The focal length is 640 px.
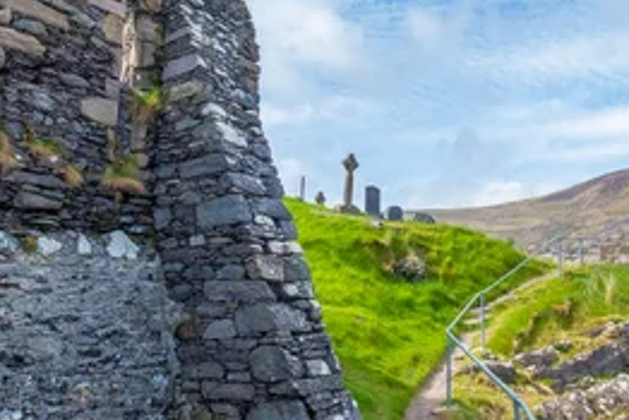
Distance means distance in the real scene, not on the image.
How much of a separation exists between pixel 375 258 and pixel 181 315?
1600 centimetres

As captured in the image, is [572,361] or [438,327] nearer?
[572,361]

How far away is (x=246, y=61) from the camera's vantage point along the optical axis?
11.1 meters

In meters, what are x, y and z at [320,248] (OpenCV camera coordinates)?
(0.26, 1.36, 24.56)

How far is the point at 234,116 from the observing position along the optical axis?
32.7 ft

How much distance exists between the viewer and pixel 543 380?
15.9m

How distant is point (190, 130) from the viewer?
9545 mm

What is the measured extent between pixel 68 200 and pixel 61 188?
0.19m

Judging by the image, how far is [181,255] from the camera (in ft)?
31.0

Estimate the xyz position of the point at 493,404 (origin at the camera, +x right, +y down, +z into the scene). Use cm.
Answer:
(389, 414, 1420)

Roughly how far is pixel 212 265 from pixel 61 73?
331 cm

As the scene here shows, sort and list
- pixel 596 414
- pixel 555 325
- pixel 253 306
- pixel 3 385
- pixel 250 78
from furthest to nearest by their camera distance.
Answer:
pixel 555 325 → pixel 596 414 → pixel 250 78 → pixel 253 306 → pixel 3 385

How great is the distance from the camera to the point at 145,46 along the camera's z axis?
393 inches

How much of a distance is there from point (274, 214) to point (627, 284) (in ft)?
56.5

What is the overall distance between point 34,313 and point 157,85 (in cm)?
398

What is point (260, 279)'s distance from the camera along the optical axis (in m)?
8.92

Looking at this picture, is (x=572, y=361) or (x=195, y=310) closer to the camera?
(x=195, y=310)

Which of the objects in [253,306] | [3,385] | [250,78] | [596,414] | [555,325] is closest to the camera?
[3,385]

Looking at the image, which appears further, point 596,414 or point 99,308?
point 596,414

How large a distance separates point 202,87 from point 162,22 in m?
1.58

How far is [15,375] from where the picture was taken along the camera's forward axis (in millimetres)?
7474

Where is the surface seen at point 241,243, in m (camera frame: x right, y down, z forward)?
(-1.00, 0.43, 9.00)

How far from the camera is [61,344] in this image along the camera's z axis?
8.02 metres
